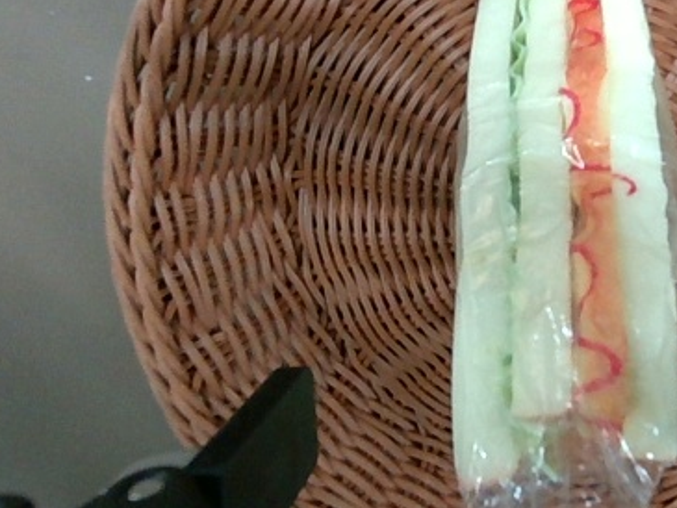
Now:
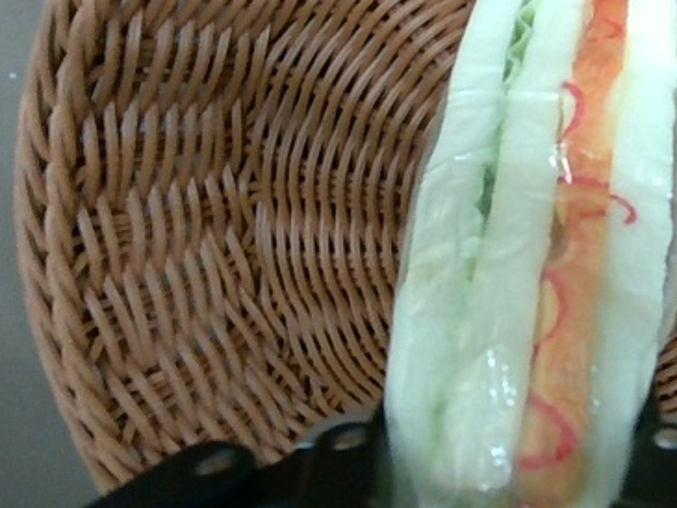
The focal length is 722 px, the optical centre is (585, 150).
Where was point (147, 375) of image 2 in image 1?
[211, 334]
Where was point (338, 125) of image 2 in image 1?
[370, 121]
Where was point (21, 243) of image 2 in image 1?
[108, 221]
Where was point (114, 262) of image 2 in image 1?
[183, 238]
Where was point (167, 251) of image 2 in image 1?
[226, 229]
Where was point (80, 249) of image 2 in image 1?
[157, 226]
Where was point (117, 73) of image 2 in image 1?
[187, 78]
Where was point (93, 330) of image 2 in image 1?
[167, 296]
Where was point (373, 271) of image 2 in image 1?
[400, 248]
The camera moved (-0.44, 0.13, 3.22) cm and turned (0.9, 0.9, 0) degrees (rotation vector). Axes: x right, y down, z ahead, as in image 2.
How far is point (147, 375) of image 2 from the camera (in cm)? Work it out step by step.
Same point in image 1: (211, 334)
Lens distortion: small
Without the rotation = (211, 334) rotated by (-0.9, -0.9, 0) degrees = (195, 348)
Disparity in x = 195 - 147 = 48 px
Pixels from centre = 195 - 585 = -390 px
Depth = (focal length * move right - pixels from centre * move ahead) / disparity = (722 * (-0.44) - (-390) * 3.22) / 48 = (-317.68 - (-1255.8)) / 48 = 938.12 / 48 = 19.5 cm
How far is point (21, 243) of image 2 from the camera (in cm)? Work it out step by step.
Same point in image 1: (108, 221)
Lens distortion: small
Without the rotation = (108, 221) rotated by (-0.9, -0.9, 0) degrees = (91, 233)
Disparity in x = 91 - 21 = 70 px
Pixels from centre = 91 - 585 = -494 px
Depth = (focal length * move right - pixels from centre * move ahead) / disparity = (722 * (-0.44) - (-494) * 3.22) / 70 = (-317.68 - (-1590.68)) / 70 = 1273 / 70 = 18.2 cm
